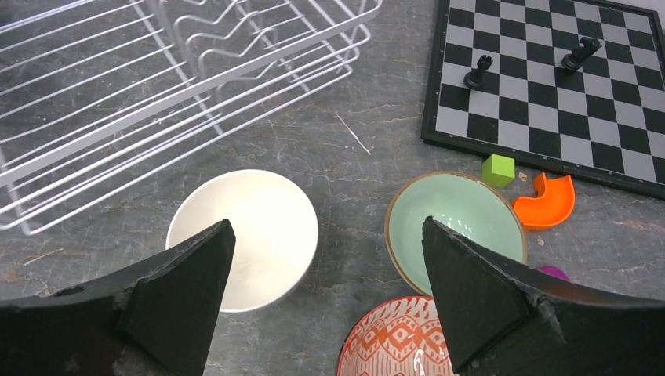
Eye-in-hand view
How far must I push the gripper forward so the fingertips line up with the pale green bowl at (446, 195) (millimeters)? 108 millimeters
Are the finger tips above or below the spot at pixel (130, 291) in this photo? Above
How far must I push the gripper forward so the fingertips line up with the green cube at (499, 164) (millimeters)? 165 millimeters
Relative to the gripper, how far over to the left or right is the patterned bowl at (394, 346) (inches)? Right by 2.1 inches
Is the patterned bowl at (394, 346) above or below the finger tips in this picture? Below
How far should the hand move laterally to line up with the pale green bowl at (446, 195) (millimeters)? Right by 107 millimeters
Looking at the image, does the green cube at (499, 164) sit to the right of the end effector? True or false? True
